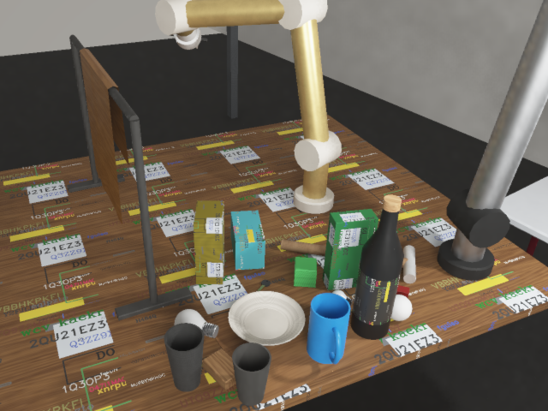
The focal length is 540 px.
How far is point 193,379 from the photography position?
0.923 meters

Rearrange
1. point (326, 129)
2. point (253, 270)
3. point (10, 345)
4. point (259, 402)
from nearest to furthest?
point (259, 402), point (10, 345), point (253, 270), point (326, 129)

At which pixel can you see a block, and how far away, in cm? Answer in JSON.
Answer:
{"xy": [305, 271], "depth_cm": 116.3}

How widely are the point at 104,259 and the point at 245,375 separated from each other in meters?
0.535

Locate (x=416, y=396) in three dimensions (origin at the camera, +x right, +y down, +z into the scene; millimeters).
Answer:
(460, 618, 1758)

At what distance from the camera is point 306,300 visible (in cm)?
115.2

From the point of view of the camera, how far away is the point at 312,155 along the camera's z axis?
1.353 metres

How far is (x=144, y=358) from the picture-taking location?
996 mm

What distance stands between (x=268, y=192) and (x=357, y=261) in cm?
45.0

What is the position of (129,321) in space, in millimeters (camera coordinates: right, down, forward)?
(-293, 236, 1075)

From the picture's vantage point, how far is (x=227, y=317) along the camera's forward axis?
1.097 metres

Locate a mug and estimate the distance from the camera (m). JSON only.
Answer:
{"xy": [328, 329], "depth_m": 0.959}

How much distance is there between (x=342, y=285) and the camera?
1.181m

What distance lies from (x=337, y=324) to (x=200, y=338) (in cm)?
24.2

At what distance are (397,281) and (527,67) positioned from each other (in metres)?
0.465

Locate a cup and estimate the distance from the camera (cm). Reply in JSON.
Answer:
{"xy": [251, 380], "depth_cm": 87.4}

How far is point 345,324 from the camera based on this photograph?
0.967 metres

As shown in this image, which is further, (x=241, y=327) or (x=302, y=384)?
(x=241, y=327)

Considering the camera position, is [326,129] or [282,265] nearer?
[282,265]

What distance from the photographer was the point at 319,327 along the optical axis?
0.964m
